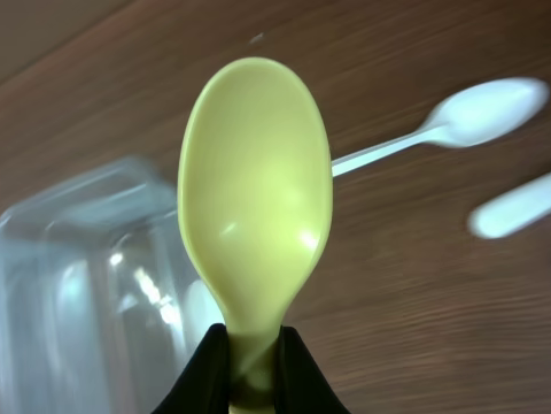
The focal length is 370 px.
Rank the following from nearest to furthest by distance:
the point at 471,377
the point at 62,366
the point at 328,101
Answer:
the point at 471,377
the point at 328,101
the point at 62,366

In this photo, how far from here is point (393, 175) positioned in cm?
26.8

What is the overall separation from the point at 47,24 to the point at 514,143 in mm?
419

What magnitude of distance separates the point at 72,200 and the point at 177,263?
99 millimetres

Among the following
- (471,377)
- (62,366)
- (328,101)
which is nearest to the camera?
(471,377)

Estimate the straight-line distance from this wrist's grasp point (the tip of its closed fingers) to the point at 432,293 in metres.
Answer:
0.191

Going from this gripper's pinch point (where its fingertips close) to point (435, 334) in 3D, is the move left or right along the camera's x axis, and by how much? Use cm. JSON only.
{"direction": "right", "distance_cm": 10.9}

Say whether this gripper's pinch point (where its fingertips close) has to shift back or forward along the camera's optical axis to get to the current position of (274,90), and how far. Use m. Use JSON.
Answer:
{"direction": "back", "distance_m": 0.018}

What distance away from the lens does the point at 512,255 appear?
24.1 centimetres

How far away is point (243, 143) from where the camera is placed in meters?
0.077

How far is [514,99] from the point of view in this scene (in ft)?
0.828

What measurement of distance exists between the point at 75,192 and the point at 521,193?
0.931 ft

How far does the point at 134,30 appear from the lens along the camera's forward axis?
348 mm

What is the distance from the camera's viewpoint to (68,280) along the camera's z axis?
332mm

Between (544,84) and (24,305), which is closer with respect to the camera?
(544,84)

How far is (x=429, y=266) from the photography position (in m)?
0.253

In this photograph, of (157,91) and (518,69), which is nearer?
(518,69)

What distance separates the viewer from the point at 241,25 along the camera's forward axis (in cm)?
31.7

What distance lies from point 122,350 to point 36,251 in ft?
0.436

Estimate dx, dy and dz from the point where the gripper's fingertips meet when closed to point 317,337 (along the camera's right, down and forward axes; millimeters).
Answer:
(35, 58, 172)

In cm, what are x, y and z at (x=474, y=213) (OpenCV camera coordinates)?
(13.0, 0.4, 25.0)

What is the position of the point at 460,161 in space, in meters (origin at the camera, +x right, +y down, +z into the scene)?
(0.124, -0.031, 0.257)

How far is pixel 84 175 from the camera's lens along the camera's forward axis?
0.343 metres

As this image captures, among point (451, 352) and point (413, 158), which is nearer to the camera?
point (451, 352)

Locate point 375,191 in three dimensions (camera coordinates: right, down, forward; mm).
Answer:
(71, -11, 269)

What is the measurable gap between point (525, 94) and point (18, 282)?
1.478ft

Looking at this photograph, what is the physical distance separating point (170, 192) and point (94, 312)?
12.7 centimetres
